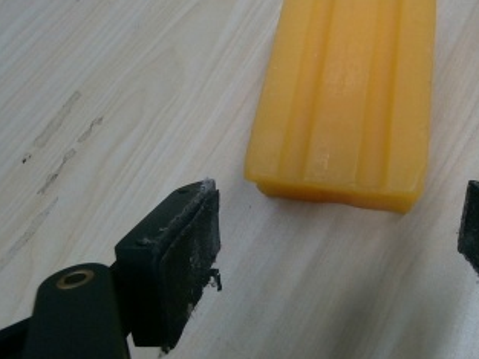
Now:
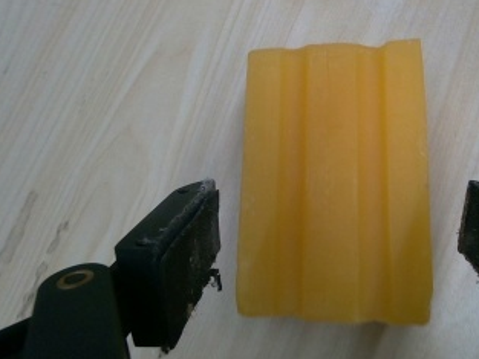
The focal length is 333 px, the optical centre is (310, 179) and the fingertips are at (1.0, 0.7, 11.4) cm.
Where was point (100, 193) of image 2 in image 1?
[136, 97]
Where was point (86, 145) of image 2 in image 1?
[133, 59]
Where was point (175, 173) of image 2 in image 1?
[205, 86]
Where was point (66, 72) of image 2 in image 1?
[129, 3]
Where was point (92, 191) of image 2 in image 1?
[129, 95]
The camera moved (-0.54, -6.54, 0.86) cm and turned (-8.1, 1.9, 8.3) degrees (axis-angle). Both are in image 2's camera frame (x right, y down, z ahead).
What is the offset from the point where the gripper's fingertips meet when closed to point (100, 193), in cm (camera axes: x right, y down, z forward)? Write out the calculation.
Same point in image 1: (136, 97)
Lens distortion: small
With the camera's turn undone = (136, 97) rotated by (8.1, -1.9, -8.3) degrees = (100, 72)
Parallax in y = 72 - 193 = -121 px
Pixels from centre = 72 - 179 = -107 px
Depth = (focal length · move down - pixels from centre · move ahead) / parallax = (333 · (-6.54) - (-107) · 0.86) / (-121) = (-2177.82 - (-92.02)) / (-121) = -2085.8 / (-121) = 17.2 cm
Right of the camera = (x - centre x) · depth / focal length = (100 - 310) · 17.2 / 333 = -10.8 cm
Down from the camera = (y - centre y) · depth / focal length = (193 - 179) · 17.2 / 333 = 0.7 cm
Offset = (right, down, depth) - fingertips = (-10.8, 0.7, 17.2) - (1.0, 0.7, 11.4) = (-11.8, 0.0, 5.8) cm
Is that point where the fingertips would close? no
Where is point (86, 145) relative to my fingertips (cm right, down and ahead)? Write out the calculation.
Same point in image 1: (133, 59)
Lens distortion: small
With the camera's turn undone = (133, 59) rotated by (8.1, -1.9, -8.3) degrees = (87, 30)
Parallax in y = 30 - 145 = -115 px
Pixels from centre = 30 - 179 = -149 px
Depth = (focal length · move down - pixels from centre · move ahead) / parallax = (333 · (-6.54) - (-149) · 0.86) / (-115) = (-2177.82 - (-128.14)) / (-115) = -2049.68 / (-115) = 17.8 cm
Right of the camera = (x - centre x) · depth / focal length = (86 - 310) · 17.8 / 333 = -12.0 cm
Down from the camera = (y - centre y) · depth / focal length = (145 - 179) · 17.8 / 333 = -1.8 cm
Offset = (right, down, depth) - fingertips = (-12.0, -1.8, 17.8) - (1.0, 0.7, 11.4) = (-13.0, -2.5, 6.4) cm
Is that point where the fingertips would close? no
